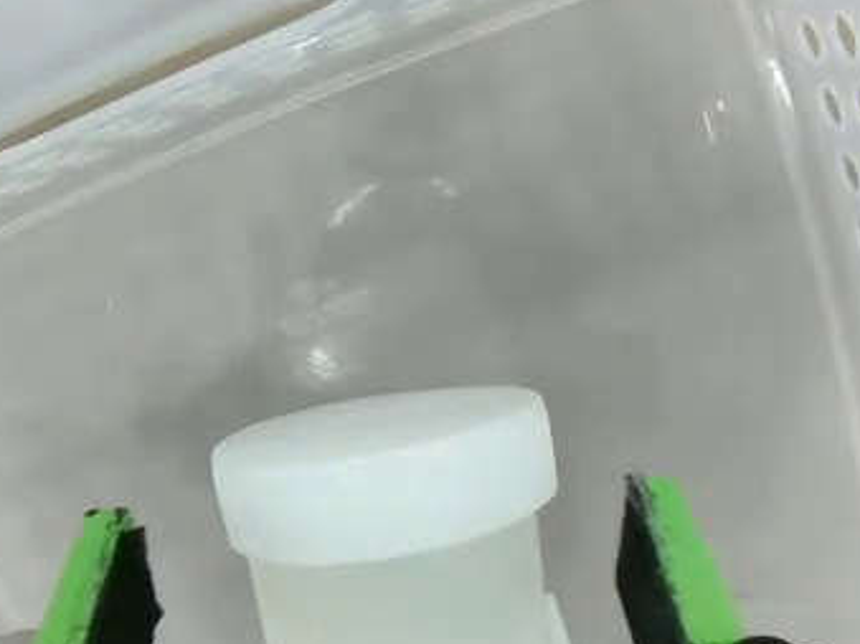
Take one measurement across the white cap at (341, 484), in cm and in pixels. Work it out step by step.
True size ≈ 4.8 cm
Opposite edges: (221, 506), (550, 447)
Apparent size = √((550 - 221)² + (506 - 447)²) = 334 px
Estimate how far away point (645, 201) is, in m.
0.161
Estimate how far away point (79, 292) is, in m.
0.167
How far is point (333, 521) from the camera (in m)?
0.122
